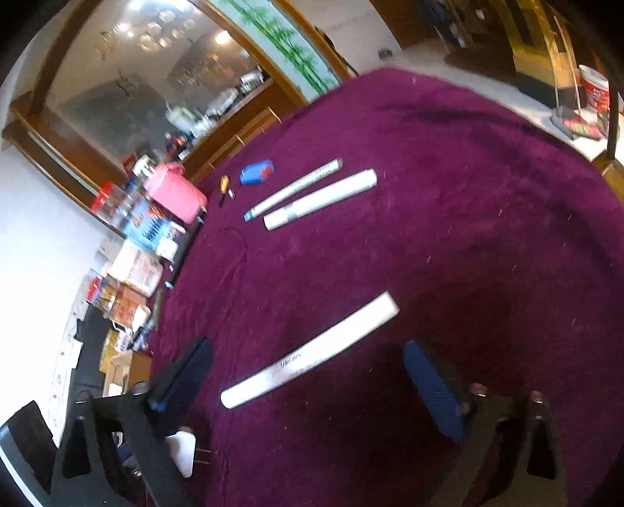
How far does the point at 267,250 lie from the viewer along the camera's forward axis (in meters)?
0.24

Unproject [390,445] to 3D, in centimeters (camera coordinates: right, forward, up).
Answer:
(4.2, 9.2, -8.9)

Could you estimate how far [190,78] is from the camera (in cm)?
82.8

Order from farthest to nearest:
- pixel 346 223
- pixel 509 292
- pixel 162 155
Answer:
1. pixel 162 155
2. pixel 346 223
3. pixel 509 292

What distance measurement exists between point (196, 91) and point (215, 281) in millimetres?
1216

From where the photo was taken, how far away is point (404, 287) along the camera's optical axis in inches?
5.38

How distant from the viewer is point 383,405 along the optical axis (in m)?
0.11

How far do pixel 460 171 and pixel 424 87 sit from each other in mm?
196

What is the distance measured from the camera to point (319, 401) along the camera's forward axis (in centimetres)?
13.0

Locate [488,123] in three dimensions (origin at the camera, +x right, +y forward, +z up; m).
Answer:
(0.161, 0.138, 0.130)

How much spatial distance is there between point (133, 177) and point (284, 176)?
1296mm

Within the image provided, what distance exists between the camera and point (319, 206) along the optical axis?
0.739 feet

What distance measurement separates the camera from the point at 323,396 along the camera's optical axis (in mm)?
130

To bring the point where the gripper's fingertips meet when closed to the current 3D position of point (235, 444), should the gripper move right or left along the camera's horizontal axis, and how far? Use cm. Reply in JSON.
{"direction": "left", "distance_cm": 5.8}

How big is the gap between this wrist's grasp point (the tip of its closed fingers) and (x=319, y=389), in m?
0.04

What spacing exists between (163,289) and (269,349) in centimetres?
32.1

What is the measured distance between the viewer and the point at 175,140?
1.01 meters

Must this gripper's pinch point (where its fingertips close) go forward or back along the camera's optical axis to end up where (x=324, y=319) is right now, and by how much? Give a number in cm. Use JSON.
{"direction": "forward", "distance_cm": 3.1}

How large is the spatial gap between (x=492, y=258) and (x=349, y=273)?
9.8cm

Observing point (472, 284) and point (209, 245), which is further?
point (209, 245)

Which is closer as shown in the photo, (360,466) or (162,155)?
(360,466)

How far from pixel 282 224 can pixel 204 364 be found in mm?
182

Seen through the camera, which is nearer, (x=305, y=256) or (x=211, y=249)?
(x=305, y=256)

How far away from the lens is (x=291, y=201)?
0.27 metres

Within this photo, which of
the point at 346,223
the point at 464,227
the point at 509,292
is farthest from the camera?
the point at 346,223

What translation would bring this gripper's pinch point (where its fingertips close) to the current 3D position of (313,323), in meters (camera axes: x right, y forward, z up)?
(0.002, 0.034, -0.001)

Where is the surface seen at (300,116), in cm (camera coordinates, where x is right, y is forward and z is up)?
(-1.7, 44.3, 33.0)
